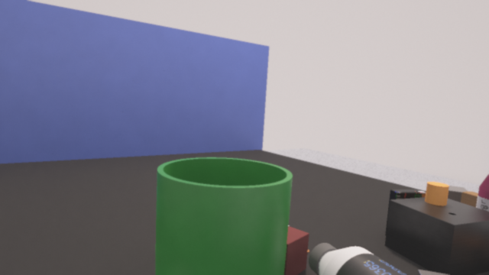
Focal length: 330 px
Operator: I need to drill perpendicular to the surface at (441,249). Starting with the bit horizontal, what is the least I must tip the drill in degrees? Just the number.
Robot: 0
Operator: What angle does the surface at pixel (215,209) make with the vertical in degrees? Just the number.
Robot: 0
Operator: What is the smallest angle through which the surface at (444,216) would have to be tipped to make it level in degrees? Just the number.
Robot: 1
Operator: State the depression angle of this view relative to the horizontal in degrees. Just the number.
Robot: 7
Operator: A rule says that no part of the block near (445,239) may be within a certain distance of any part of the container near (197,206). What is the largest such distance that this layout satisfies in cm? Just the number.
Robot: 18.1
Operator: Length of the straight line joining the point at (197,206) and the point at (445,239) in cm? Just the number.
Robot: 27.9
